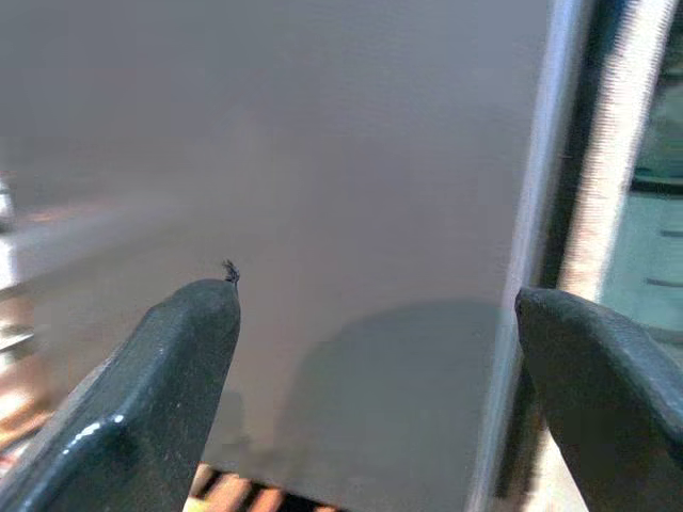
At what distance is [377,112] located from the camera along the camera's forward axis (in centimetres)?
21.6

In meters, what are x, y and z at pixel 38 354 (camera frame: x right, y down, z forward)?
(-0.259, 0.079, 0.360)

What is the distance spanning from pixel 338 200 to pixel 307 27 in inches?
3.47

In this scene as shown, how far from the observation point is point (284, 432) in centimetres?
30.3

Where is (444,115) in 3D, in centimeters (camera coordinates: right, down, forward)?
(4.7, -7.0, 20.7)

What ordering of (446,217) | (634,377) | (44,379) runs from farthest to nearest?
1. (44,379)
2. (446,217)
3. (634,377)

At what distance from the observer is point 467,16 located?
0.632ft

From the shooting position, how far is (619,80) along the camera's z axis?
0.193m

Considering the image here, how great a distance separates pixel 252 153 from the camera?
24.4 centimetres

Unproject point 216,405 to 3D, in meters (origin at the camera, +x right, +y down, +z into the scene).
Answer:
(-0.026, 0.029, 0.086)

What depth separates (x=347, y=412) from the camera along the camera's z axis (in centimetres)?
28.0

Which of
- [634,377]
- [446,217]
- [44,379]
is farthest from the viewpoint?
[44,379]

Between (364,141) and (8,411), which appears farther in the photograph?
(8,411)

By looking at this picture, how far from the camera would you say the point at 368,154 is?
0.223 m

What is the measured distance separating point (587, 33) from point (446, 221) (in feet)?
0.338

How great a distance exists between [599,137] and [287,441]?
0.267 m

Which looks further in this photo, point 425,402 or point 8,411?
point 8,411

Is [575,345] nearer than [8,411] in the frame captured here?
Yes

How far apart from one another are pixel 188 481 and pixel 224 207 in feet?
0.671

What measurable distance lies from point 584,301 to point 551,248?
0.491 ft

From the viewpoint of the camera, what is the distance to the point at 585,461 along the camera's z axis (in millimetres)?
75

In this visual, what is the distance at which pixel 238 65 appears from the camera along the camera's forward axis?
0.230 metres

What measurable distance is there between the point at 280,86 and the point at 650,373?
0.697 feet
